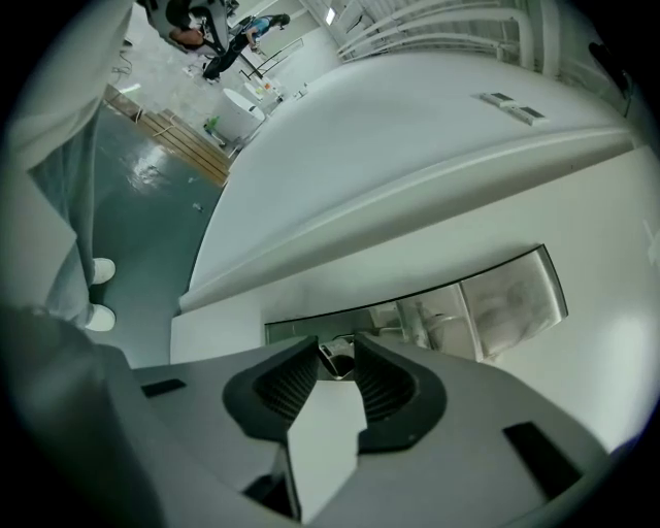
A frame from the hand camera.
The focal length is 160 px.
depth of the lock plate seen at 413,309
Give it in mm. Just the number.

126

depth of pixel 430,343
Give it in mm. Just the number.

110

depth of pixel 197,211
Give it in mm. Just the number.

914

